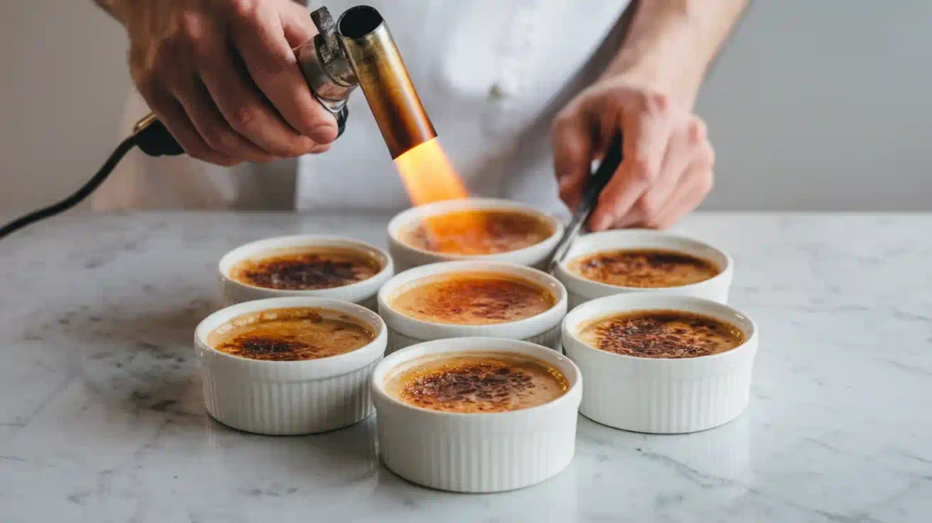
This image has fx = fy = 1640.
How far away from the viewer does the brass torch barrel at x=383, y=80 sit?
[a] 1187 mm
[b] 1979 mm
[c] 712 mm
[c] 712 mm
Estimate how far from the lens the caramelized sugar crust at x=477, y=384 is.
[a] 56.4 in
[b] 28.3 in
[b] 28.3 in
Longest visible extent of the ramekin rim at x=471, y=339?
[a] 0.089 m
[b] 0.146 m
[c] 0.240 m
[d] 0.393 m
[a] 0.089 m
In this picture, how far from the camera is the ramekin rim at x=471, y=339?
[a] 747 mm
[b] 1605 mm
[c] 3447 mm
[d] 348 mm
[a] 747 mm
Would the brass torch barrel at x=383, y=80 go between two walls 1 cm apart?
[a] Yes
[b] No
[b] No
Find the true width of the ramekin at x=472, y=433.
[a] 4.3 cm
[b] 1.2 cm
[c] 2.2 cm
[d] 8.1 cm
[d] 8.1 cm
